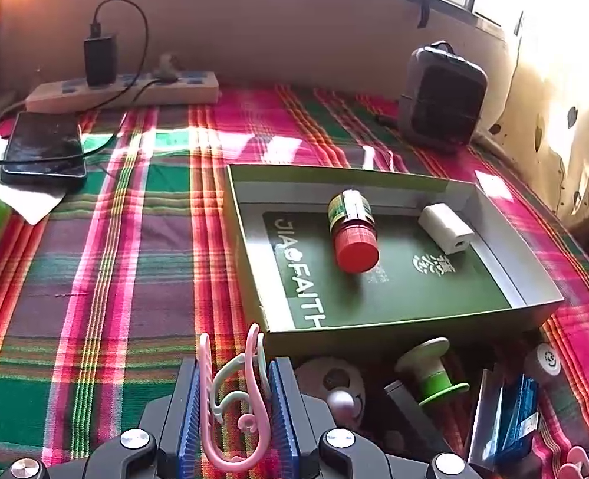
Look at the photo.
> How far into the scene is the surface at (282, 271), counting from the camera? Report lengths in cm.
The depth is 22.8 centimetres.
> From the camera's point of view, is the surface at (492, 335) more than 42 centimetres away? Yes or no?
No
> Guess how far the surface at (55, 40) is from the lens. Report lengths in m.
0.418 metres or so.
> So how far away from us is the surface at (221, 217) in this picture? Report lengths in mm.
Approximately 260 millimetres.
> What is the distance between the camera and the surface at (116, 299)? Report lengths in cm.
It's roughly 18.7 centimetres from the lens.
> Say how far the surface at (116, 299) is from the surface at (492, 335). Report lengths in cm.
That's roughly 24.1 centimetres.
